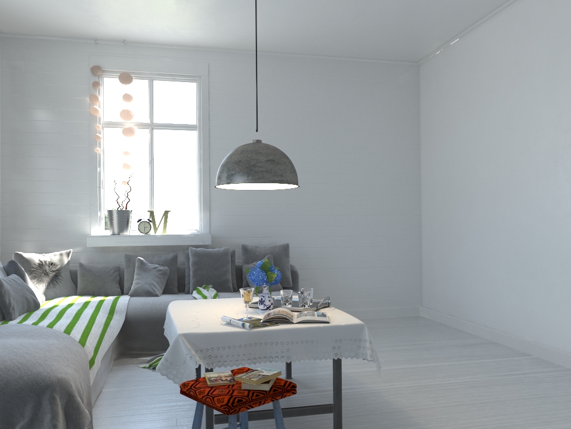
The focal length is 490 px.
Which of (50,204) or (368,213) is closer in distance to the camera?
(50,204)

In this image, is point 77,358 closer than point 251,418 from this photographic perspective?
No

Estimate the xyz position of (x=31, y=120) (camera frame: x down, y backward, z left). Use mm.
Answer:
(-1265, -6078, 3122)

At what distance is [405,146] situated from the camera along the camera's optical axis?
7182 millimetres

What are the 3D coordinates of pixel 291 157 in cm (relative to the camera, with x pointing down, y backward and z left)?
(-91, -681, -9)

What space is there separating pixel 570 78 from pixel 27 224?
6095 millimetres

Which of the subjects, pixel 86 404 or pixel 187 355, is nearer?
pixel 187 355

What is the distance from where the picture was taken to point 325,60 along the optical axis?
6.92 m

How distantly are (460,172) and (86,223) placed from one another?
474 centimetres

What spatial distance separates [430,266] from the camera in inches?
274

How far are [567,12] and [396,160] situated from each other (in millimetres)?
2991

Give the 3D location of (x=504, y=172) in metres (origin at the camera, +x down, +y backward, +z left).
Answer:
(-0.55, -5.38, -2.38)

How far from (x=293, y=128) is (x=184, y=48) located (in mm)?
1772

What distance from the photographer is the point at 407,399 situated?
3.72 m

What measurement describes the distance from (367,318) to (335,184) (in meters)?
1.95

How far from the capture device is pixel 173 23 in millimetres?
5737

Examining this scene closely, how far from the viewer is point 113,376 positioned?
4356 millimetres

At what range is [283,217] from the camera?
6.77m

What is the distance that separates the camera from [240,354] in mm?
2784

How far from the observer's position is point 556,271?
4.65 meters

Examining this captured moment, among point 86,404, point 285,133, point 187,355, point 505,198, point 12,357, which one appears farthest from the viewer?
point 285,133

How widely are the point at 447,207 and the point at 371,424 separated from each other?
3.92m

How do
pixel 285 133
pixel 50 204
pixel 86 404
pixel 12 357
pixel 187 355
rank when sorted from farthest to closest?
pixel 285 133
pixel 50 204
pixel 86 404
pixel 12 357
pixel 187 355
